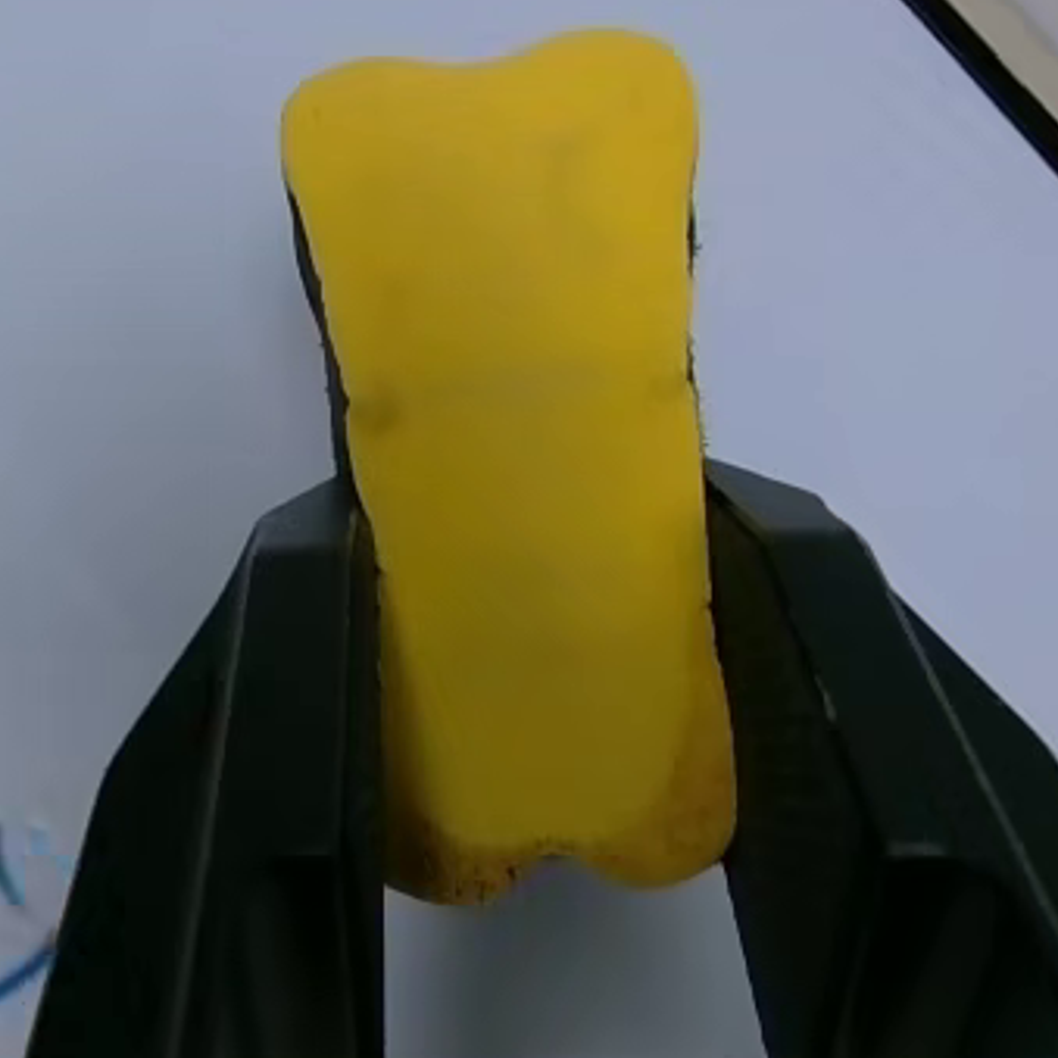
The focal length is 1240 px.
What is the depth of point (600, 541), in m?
0.086
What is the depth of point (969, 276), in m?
0.160
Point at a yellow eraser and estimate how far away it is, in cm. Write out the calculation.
Pixel: (491, 204)
Endpoints: (481, 63), (580, 856)
Span in pixels = sqrt((580 - 481)^2 + (856 - 63)^2) = 799 px
Physical span ≈ 6.1 cm
Distance from the camera = focal length * physical span / span in pixels = 1240 * 6.1 / 799 = 9.5 cm
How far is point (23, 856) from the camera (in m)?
0.155
